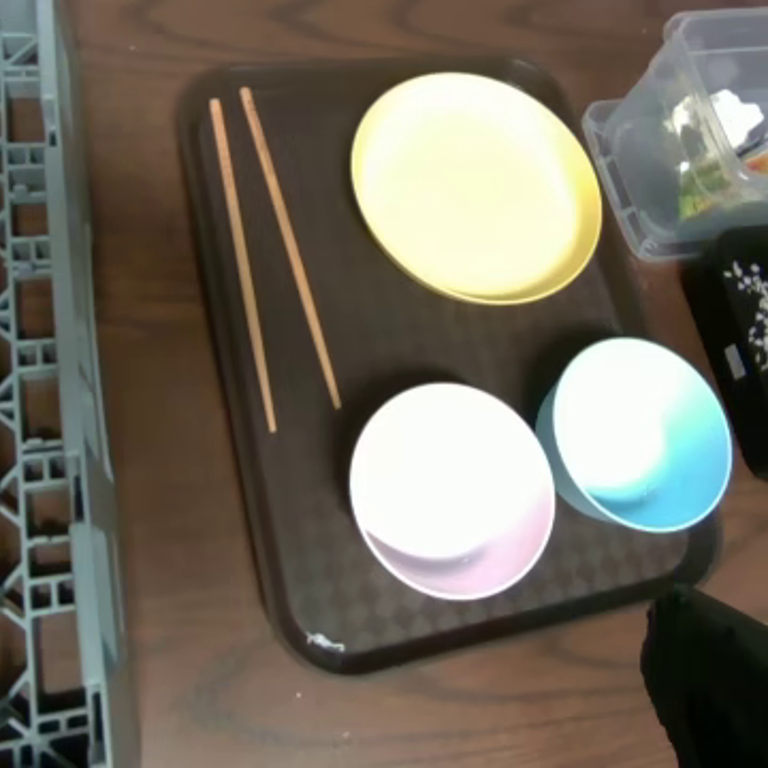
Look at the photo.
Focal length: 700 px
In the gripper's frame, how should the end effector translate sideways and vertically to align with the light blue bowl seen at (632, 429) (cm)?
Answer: 21.7 centimetres to the right, 15.5 centimetres down
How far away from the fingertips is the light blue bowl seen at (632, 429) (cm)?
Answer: 42.3 centimetres
